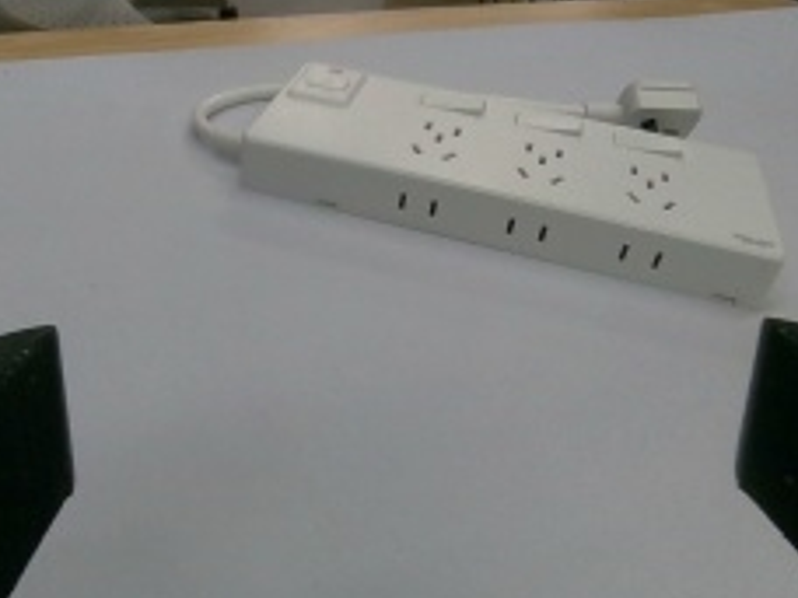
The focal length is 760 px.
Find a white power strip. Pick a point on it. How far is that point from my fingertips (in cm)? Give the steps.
Where the fingertips would meet: at (387, 362), depth ≈ 11.4 cm
White power strip: at (516, 176), depth ≈ 30.4 cm
Ahead = object depth - fingertip depth = 30.4 - 11.4 = 19.0 cm
Right of the fingertips ≈ 6.8 cm
Down from the fingertips ≈ -6.2 cm
Distance = √(ahead² + right² + down²) = √(19.0² + 6.8² + (-6.2)²) = 21.1 cm
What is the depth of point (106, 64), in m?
0.41
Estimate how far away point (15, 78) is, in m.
0.39
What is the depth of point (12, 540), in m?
0.08
